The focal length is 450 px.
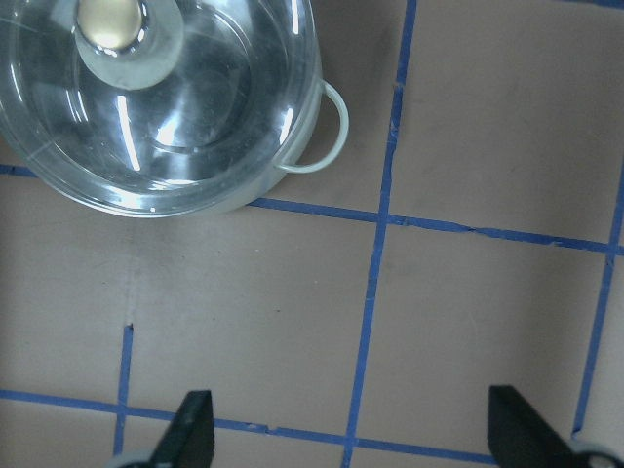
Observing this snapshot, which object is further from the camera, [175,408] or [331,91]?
[175,408]

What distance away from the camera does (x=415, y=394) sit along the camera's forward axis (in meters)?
0.473

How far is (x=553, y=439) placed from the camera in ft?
0.367

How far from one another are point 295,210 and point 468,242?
0.179 meters

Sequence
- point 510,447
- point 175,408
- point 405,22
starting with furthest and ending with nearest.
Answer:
point 175,408 > point 405,22 > point 510,447

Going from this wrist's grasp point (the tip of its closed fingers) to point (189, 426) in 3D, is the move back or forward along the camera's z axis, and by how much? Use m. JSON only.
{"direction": "back", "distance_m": 0.039}

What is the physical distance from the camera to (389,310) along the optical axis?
0.466 metres

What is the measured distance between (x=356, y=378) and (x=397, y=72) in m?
0.315

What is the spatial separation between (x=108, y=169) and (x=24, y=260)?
19.7cm

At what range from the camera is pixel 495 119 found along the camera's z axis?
448 mm

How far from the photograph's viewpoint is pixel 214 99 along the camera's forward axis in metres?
0.410

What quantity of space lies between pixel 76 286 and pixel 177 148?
0.640 ft

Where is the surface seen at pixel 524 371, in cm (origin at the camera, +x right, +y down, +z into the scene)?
(21.5, 14.7, 47.0)

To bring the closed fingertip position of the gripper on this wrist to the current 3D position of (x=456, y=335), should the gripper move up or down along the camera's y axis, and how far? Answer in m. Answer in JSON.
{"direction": "down", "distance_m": 0.049}

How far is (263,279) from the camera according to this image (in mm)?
465

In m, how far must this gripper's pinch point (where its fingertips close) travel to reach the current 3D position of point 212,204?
0.205

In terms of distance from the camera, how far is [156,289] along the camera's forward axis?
0.467 metres

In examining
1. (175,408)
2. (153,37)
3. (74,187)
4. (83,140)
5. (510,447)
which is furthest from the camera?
(175,408)

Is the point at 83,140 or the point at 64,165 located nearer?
the point at 64,165

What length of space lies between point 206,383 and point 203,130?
262 mm

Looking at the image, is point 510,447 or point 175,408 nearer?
point 510,447

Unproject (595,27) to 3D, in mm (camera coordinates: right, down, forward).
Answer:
(272, -199, 439)

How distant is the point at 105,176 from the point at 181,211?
0.069 metres

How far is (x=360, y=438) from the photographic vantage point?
47.9cm

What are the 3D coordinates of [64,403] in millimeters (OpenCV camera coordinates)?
(-270, 184, 479)

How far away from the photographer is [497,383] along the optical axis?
471 mm

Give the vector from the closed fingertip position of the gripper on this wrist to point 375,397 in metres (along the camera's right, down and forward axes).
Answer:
(0.050, 0.115, 0.315)
